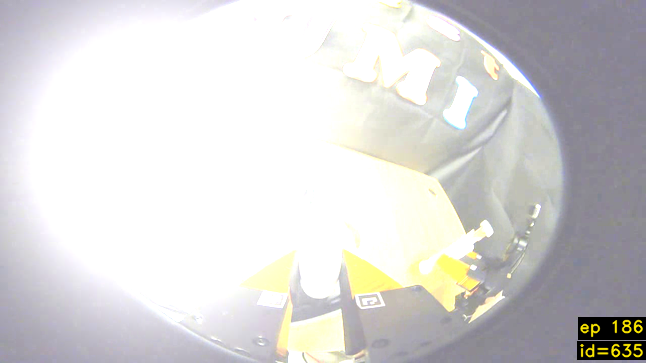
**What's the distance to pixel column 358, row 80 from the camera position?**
Its depth is about 40.6 cm.

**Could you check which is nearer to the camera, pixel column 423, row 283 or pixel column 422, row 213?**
Pixel column 423, row 283 is nearer.

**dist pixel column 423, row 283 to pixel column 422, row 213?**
Looks like 28.8 cm.

